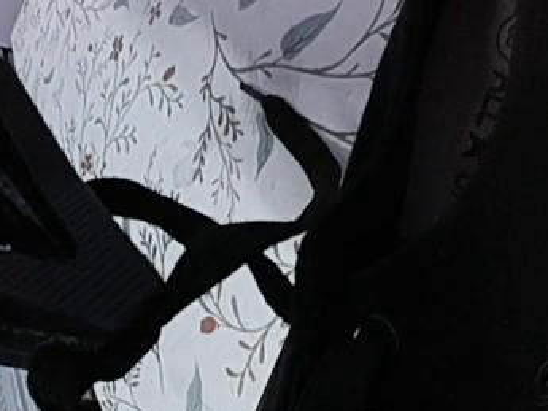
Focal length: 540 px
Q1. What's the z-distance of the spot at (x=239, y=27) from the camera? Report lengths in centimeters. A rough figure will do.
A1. 23

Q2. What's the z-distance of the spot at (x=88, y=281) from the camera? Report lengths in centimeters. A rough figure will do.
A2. 8

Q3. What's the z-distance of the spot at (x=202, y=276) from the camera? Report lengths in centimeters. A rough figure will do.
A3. 9

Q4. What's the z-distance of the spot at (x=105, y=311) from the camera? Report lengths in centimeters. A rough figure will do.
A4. 8

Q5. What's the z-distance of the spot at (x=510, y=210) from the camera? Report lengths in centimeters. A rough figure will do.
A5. 7

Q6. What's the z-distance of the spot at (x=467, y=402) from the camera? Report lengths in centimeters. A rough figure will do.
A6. 8

